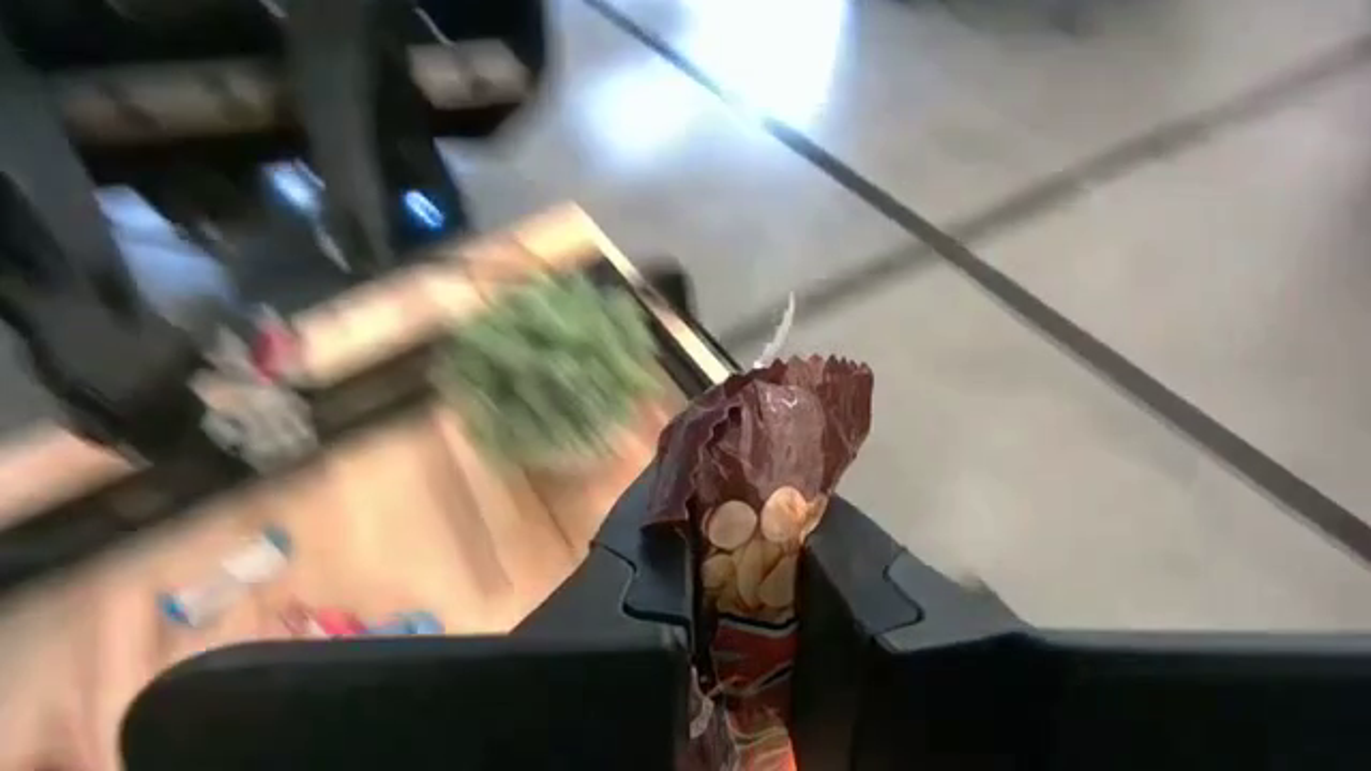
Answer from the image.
Looking at a see-through print of this image from behind, is the wrapper to the left or right of the plant?
Left.
With x increasing toward the image's left edge, which of the plant or the wrapper has the smaller x?
The wrapper.
Is it false that the plant is closer to the camera than the wrapper?
Yes.
